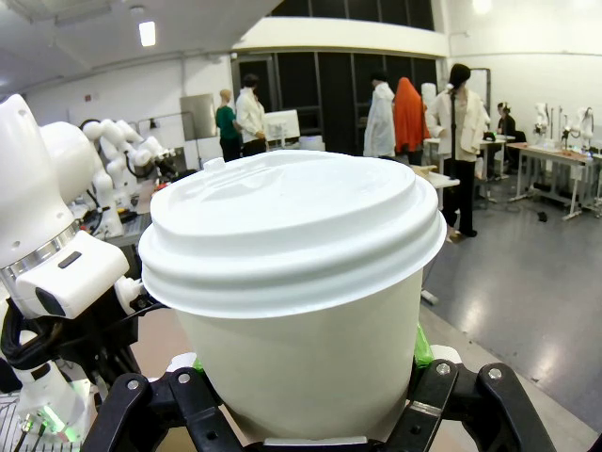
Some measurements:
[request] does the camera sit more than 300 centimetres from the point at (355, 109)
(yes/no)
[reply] yes
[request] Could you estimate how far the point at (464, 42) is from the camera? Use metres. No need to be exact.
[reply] 5.91 metres
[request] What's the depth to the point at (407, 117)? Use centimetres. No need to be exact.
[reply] 444 centimetres
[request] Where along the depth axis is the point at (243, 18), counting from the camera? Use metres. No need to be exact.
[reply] 3.81 metres
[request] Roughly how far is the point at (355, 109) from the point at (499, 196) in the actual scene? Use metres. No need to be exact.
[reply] 3.46 metres
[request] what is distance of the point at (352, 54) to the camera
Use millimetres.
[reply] 6182 millimetres
